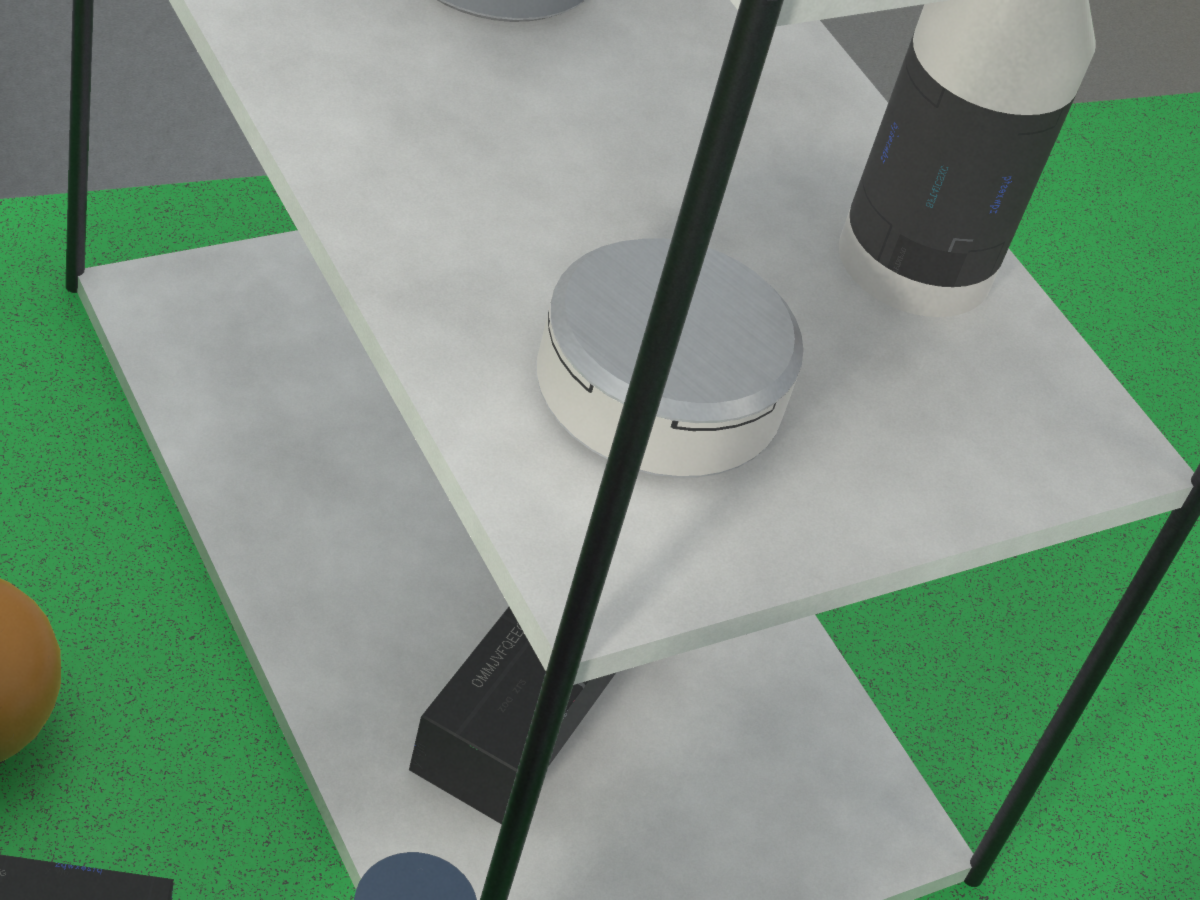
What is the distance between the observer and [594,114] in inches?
33.06

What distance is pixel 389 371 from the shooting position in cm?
73.0

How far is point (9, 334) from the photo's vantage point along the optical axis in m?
1.056

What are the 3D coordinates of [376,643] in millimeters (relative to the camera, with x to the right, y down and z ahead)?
(-97, 84, 958)

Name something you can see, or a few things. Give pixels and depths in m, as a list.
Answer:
- can (709, 370): 0.704 m

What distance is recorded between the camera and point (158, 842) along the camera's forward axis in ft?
2.897

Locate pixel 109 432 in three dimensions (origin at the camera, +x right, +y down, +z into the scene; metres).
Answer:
(-0.229, -0.008, 1.026)

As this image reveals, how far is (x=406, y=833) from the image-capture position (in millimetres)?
895

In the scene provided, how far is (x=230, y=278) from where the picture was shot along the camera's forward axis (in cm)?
109.5

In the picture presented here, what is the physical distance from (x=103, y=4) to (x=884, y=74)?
952mm

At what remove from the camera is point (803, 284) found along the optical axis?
0.796 metres

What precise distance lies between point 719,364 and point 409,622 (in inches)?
12.13

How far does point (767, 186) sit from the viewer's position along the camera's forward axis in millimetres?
830

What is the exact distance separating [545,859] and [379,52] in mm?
331

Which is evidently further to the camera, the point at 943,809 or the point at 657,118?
the point at 943,809

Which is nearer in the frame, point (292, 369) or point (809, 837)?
point (809, 837)

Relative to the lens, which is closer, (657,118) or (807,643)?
(657,118)

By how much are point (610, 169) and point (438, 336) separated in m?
0.118
